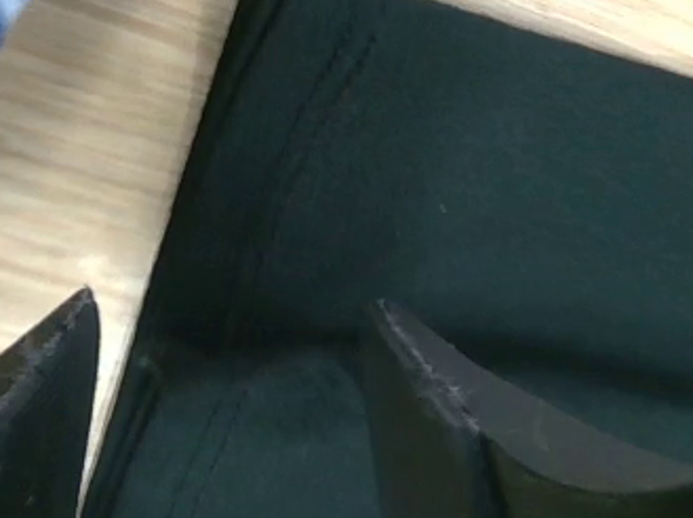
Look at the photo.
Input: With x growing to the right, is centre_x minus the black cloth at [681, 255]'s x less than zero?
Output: yes
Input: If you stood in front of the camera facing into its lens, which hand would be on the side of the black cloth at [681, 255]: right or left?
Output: left
